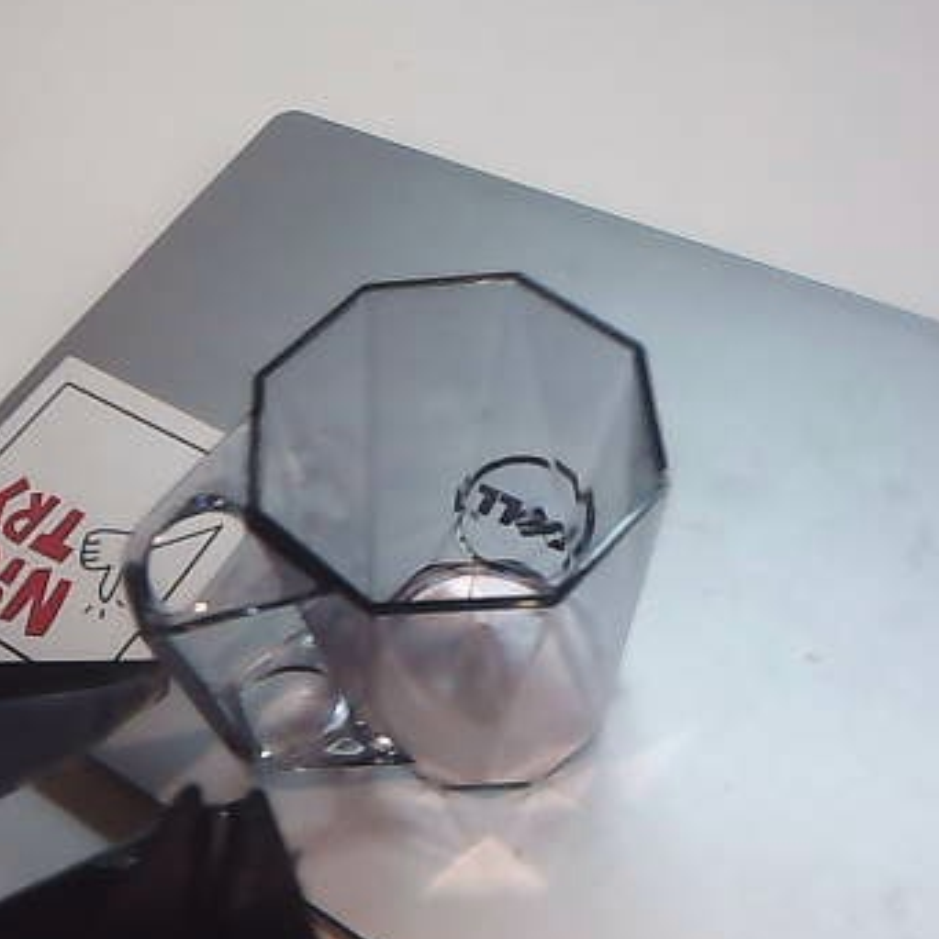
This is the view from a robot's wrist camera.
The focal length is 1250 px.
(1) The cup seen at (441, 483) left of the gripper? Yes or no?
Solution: No.
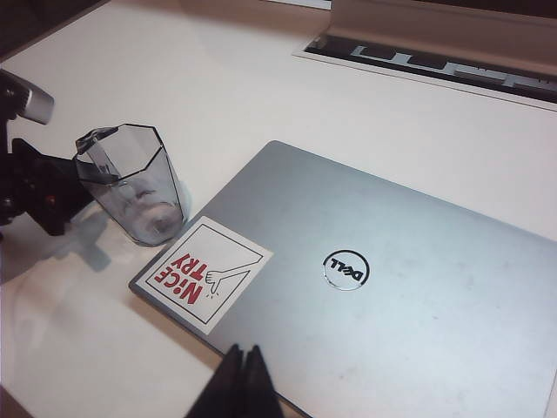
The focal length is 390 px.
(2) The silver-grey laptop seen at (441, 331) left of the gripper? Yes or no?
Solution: No.
